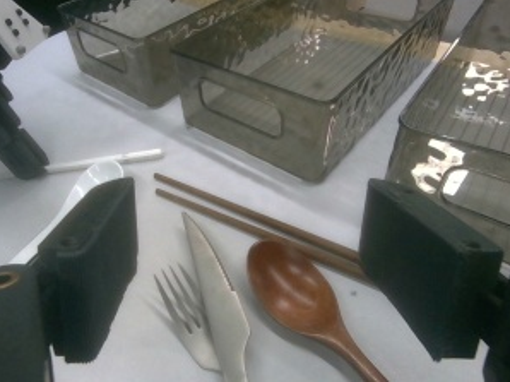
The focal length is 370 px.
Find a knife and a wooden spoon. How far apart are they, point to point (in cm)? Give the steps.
Knife: pixel (221, 290), depth ≈ 21.8 cm
Wooden spoon: pixel (307, 302), depth ≈ 20.6 cm
Difference in the image plane ≈ 4.7 cm
Depth difference = 21.8 - 20.6 = 1.2 cm
Total distance = √(difference in the image plane² + depth difference²) = √(4.7² + 1.2²) = 4.9 cm
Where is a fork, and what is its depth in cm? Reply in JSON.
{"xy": [183, 307], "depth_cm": 22.8}
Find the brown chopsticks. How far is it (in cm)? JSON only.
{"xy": [255, 220], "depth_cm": 27.3}
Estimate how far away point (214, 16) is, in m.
0.390
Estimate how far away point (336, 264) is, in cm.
23.7
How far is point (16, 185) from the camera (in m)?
0.326
